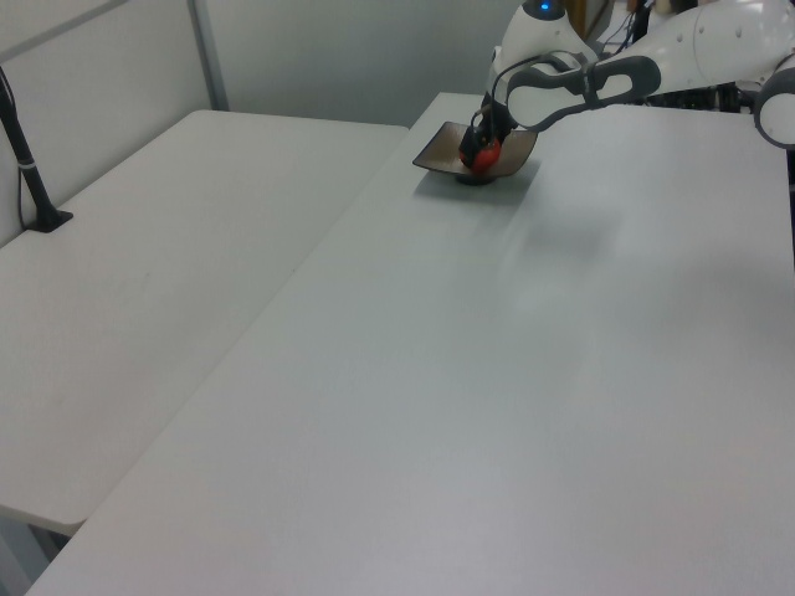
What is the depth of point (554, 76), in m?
1.170
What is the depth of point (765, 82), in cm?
102.7
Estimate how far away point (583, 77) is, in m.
1.125
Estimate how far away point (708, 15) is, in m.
1.022
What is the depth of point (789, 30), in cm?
97.0
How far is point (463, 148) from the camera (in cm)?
144.3
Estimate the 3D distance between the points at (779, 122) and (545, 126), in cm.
36.3
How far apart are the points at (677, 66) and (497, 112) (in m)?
0.382
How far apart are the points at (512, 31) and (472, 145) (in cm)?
23.5
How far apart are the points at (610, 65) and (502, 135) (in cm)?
42.4
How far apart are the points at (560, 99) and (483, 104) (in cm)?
25.9
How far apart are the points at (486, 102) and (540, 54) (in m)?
0.162
